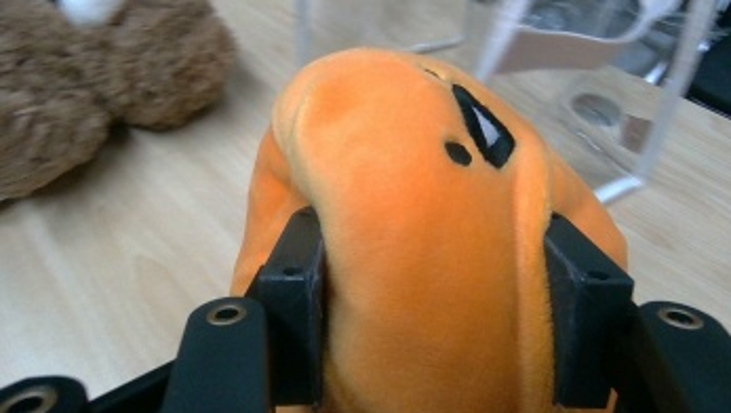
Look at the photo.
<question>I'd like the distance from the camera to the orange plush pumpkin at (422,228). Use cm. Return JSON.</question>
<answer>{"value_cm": 7.9}</answer>
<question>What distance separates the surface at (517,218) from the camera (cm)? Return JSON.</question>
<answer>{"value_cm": 8.6}</answer>
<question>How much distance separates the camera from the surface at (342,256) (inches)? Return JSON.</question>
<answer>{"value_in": 3.1}</answer>
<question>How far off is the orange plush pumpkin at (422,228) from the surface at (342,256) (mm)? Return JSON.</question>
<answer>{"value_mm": 15}</answer>
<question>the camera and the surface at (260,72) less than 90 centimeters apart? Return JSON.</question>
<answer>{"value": true}</answer>
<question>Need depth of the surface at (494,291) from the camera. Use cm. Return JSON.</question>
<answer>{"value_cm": 7.9}</answer>
